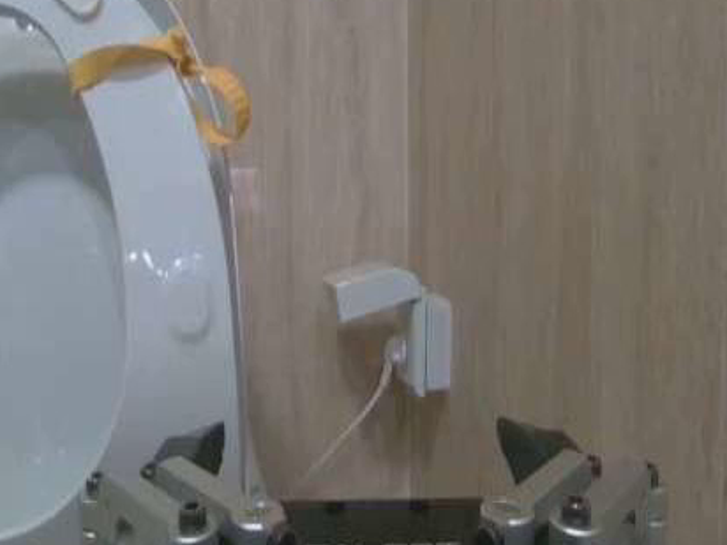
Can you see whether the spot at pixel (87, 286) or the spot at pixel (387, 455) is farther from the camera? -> the spot at pixel (387, 455)
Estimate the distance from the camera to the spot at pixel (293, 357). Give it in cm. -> 81.1 cm
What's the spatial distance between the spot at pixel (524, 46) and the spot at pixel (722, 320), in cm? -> 31.4 cm
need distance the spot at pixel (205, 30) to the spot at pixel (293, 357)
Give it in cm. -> 36.4 cm
